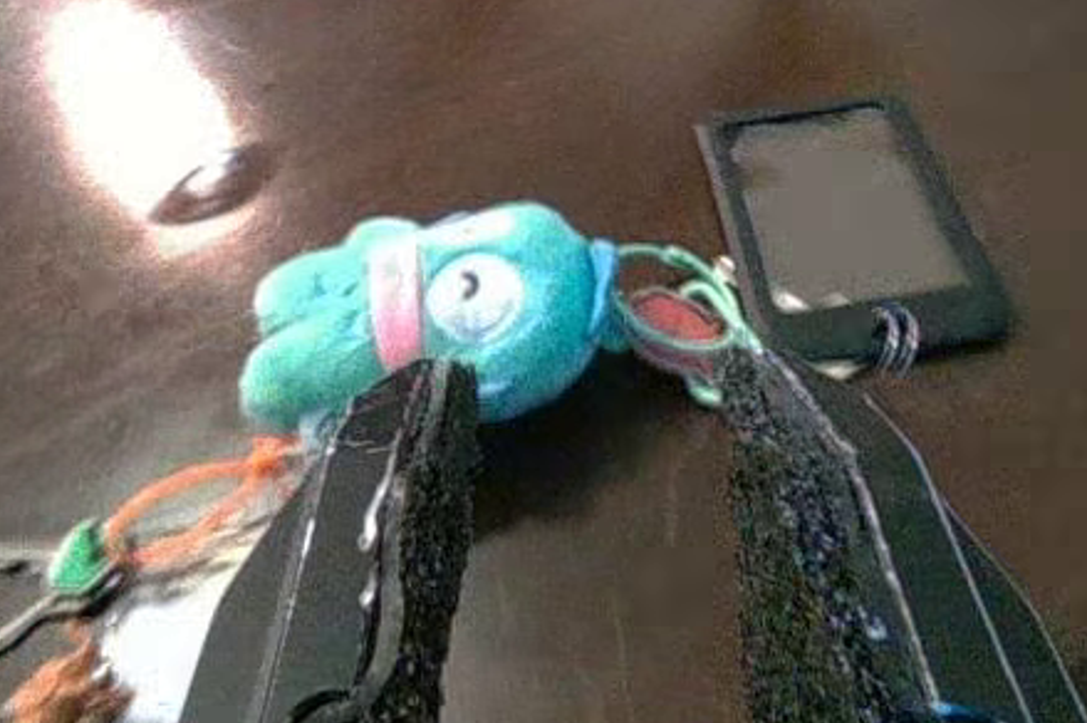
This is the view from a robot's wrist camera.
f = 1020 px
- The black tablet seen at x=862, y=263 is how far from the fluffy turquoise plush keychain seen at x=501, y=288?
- 0.097 m
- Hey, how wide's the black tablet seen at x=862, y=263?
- 0.061 m
